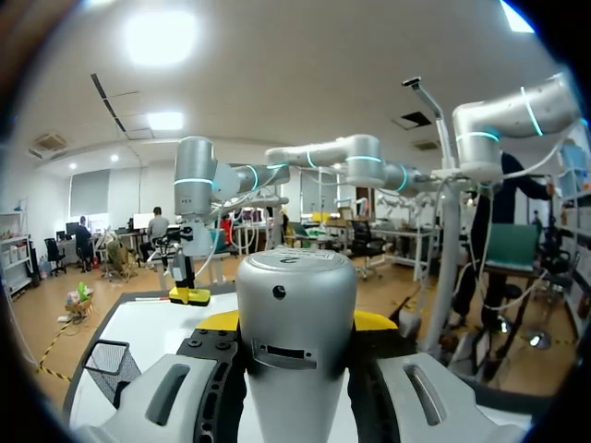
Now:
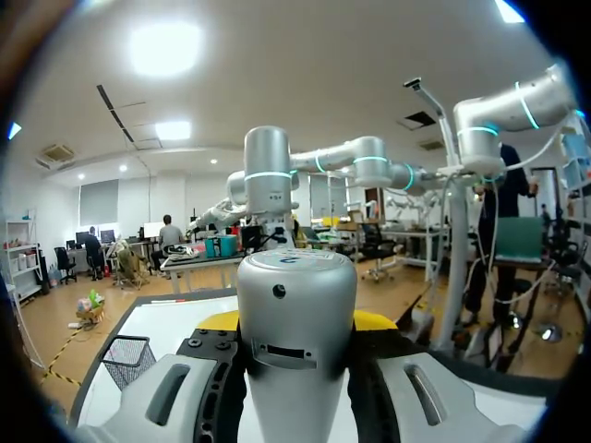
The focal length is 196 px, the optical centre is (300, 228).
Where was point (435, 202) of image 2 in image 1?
[427, 203]
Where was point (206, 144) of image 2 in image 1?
[198, 135]
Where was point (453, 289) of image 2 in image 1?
[443, 291]
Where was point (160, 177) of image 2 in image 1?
[151, 168]
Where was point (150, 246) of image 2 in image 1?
[139, 238]
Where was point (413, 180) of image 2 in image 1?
[406, 182]
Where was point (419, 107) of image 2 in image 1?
[416, 107]
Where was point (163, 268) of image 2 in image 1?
[151, 261]
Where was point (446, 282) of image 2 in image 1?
[435, 283]
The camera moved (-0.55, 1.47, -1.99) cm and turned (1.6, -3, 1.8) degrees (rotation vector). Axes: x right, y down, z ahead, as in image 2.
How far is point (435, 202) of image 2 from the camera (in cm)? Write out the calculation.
In image 1: (427, 203)
Lens distortion: too large to triangulate
Depth by eye ≈ 277.0 cm
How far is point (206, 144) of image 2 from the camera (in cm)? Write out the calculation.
In image 1: (198, 135)
Lens distortion: too large to triangulate
Depth by eye ≈ 330.7 cm
